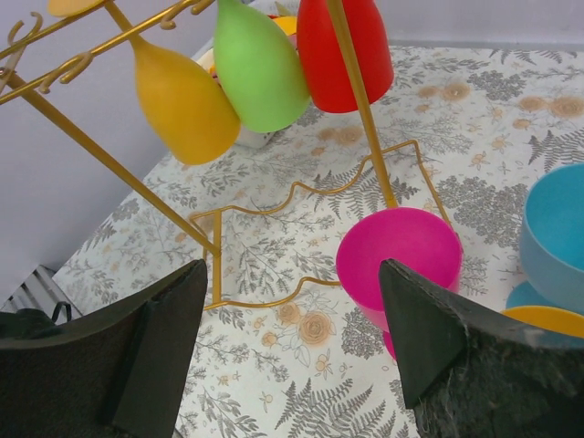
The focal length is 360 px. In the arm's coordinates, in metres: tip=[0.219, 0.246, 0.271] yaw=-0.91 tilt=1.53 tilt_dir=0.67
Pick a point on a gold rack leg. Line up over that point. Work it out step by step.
Gold rack leg: at (353, 61)
Spot straight below the gripper: (397, 397)
Offset right in the picture ≈ 0.037 m (as if seen from straight overhead; perspective puts the point's pixel left of the landing spot)
Offset up in the picture ≈ 0.194 m
Picture right, in the arm's axes = (cos(yaw), sin(yaw)) = (cos(-0.91), sin(-0.91)) = (0.614, -0.790)
Picture up, in the arm's axes = (-sin(yaw), cos(yaw)) = (0.790, 0.614)
Move = offset right · picture right + offset up · picture up = 0.037 · (0.614, -0.790) + 0.194 · (0.790, 0.614) = (0.176, 0.090) m
New position = tip + move = (0.219, 0.246) + (0.176, 0.090) = (0.395, 0.336) m
Distance to move = √(0.176² + 0.090²) = 0.198 m
Already lined up (within 0.02 m)? 0.198 ≥ 0.02, so no
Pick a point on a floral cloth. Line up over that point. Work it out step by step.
Floral cloth: at (301, 369)
Spot straight below the gripper: (397, 397)
Offset right in the picture ≈ -0.099 m
Offset up in the picture ≈ 0.037 m
Picture right, in the arm's axes = (cos(yaw), sin(yaw)) = (cos(-0.91), sin(-0.91)) = (0.614, -0.790)
Picture up, in the arm's axes = (-sin(yaw), cos(yaw)) = (0.790, 0.614)
Move = offset right · picture right + offset up · picture up = -0.099 · (0.614, -0.790) + 0.037 · (0.790, 0.614) = (-0.032, 0.101) m
New position = tip + move = (0.219, 0.246) + (-0.032, 0.101) = (0.187, 0.347) m
Distance to move = √((-0.032)² + 0.101²) = 0.106 m
Already lined up (within 0.02 m)? 0.106 ≥ 0.02, so no
